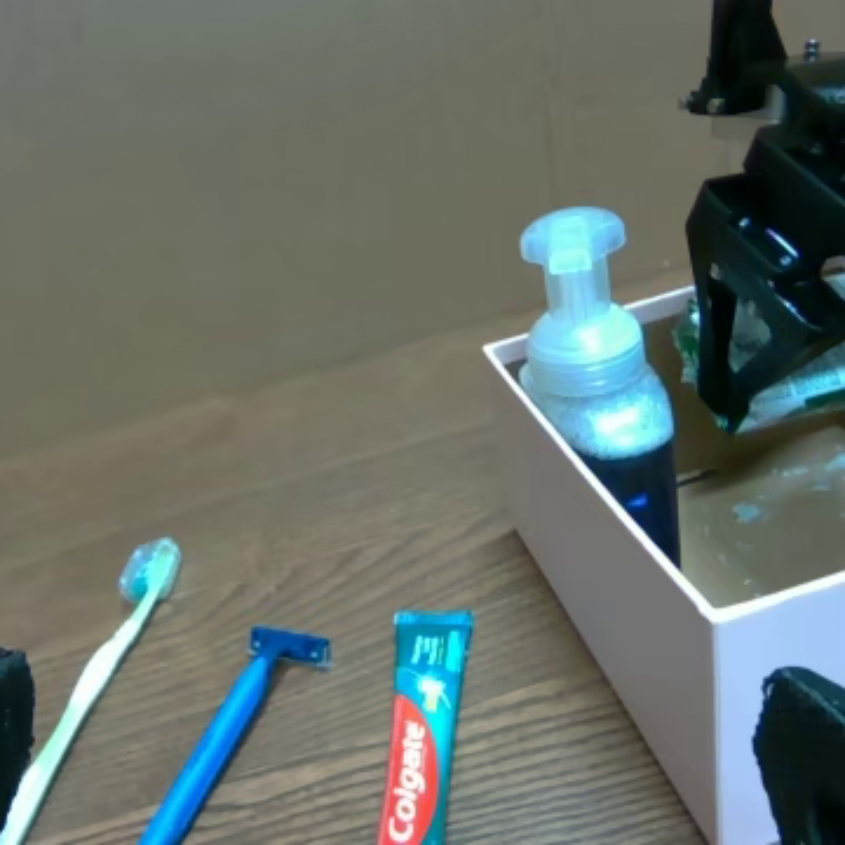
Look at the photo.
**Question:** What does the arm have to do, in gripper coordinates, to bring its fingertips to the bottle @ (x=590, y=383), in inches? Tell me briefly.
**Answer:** You'd move 2.8 inches right, 1.3 inches down and 7.1 inches forward.

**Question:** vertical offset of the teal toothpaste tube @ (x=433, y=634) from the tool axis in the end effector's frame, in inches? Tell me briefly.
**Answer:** Move 6.1 inches down.

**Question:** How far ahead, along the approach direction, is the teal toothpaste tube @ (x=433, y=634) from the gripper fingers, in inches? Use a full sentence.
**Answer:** Along where the gripper points, the separation between its tips and the teal toothpaste tube @ (x=433, y=634) is 7.4 inches.

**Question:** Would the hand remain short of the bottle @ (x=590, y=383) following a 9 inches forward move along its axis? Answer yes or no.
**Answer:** no

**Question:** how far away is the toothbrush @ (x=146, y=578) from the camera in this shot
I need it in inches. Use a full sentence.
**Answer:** The range from the camera to the toothbrush @ (x=146, y=578) is 16.2 inches.

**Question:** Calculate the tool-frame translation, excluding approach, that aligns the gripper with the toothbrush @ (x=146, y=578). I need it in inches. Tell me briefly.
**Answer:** Shift 5.2 inches left and 7.2 inches down.

